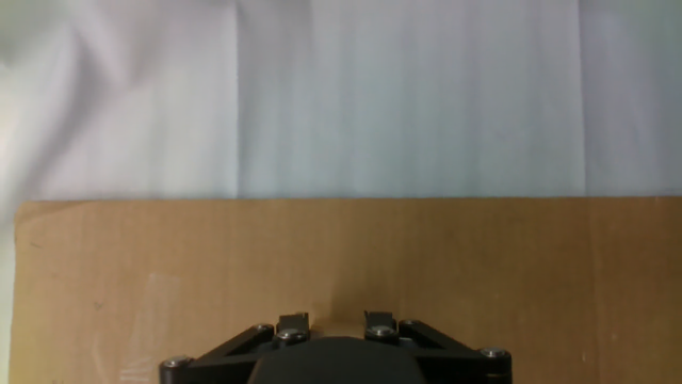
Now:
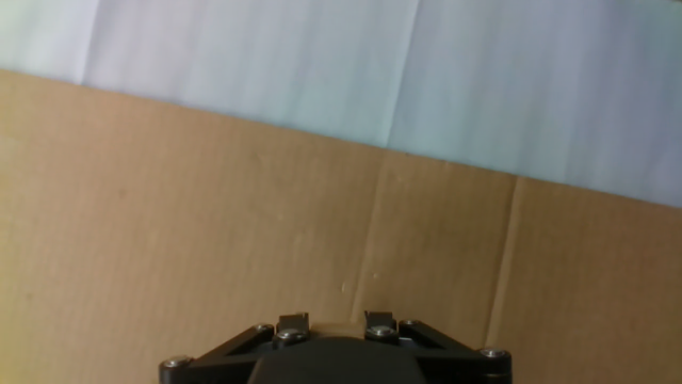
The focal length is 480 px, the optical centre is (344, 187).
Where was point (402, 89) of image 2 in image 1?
[579, 134]
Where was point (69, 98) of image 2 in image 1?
[229, 217]
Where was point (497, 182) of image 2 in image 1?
out of view
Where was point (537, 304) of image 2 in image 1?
out of view
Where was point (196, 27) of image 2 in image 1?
[348, 112]
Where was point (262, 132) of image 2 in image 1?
[449, 210]
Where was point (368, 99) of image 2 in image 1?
[547, 152]
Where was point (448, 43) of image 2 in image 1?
[613, 78]
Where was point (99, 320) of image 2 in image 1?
out of view
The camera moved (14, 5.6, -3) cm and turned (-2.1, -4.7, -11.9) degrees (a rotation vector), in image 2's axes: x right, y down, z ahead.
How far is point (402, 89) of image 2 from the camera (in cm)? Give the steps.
Same point in image 1: (579, 134)
Lens distortion: small
With the camera's turn undone = (579, 134) rotated by (2.1, 4.7, 11.9) degrees = (639, 170)
Parallax in x = 639 - 402 = 237 px
Pixels from centre = 639 - 344 = 295 px
Depth = (focal length * move right - pixels from centre * move ahead) / parallax = (480 * 14 - 295 * (-3)) / 237 = (6720 - (-885)) / 237 = 7605 / 237 = 32.1 cm
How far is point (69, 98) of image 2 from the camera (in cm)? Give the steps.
Same point in image 1: (229, 217)
Lens distortion: small
With the camera's turn undone = (229, 217) rotated by (2.1, 4.7, 11.9) degrees = (268, 179)
Parallax in x = 268 - 69 = 199 px
Pixels from centre = 268 - 344 = -76 px
Depth = (focal length * move right - pixels from centre * move ahead) / parallax = (480 * 14 - (-76) * (-3)) / 199 = (6720 - 228) / 199 = 6492 / 199 = 32.6 cm
